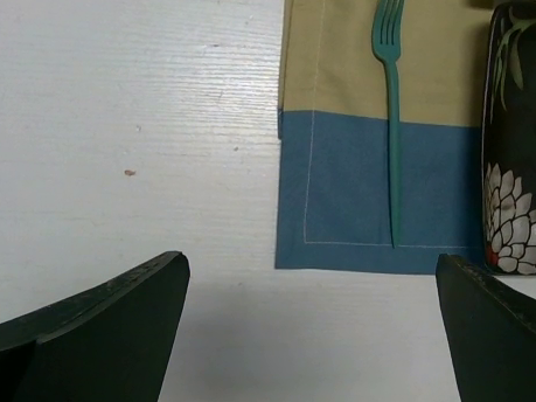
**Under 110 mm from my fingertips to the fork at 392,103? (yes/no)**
No.

